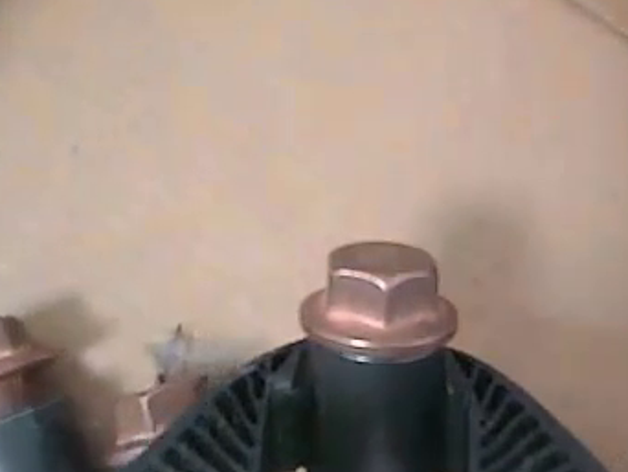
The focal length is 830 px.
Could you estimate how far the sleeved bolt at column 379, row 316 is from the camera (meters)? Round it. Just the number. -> 0.11
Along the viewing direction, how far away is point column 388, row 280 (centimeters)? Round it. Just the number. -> 11
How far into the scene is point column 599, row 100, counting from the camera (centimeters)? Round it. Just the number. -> 19
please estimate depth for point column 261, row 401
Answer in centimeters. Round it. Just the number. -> 11
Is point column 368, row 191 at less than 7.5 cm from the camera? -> No.
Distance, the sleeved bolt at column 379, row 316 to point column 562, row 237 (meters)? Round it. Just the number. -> 0.09
